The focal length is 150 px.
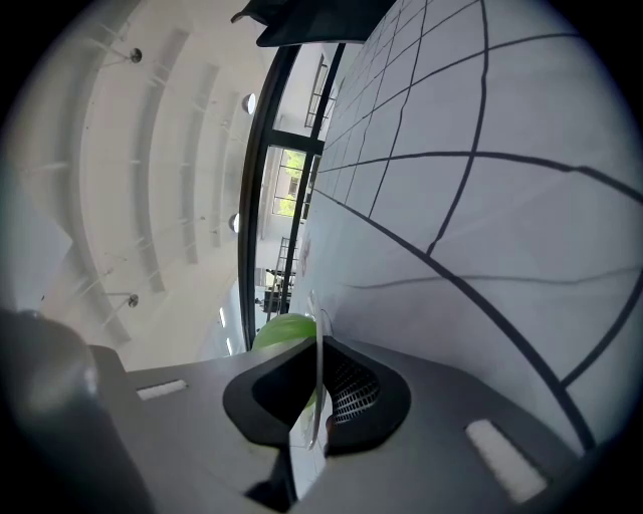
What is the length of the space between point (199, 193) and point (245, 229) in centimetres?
425.7

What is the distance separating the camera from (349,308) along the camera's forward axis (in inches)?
5.53

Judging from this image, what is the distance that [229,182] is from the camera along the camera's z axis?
13.757 feet

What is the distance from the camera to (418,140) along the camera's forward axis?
0.07 meters

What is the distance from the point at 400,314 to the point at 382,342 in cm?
2.5

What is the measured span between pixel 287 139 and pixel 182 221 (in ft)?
13.59

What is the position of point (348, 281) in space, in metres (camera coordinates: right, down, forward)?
(0.025, 0.021, 0.151)

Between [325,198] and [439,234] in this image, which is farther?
[325,198]

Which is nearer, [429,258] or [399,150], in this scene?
[429,258]

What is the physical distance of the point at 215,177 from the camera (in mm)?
3543

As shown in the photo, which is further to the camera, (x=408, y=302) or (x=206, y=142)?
(x=206, y=142)

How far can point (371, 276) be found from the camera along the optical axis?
0.372 ft

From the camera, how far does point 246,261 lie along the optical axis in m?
0.65

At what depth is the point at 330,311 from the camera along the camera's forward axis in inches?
7.36

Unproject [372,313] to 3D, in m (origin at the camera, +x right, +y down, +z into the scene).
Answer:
(0.036, 0.039, 0.104)

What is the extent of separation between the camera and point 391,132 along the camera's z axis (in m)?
0.10

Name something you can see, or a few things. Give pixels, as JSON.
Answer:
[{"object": "cabbage", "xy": [283, 330]}]

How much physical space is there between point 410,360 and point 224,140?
18.088 ft
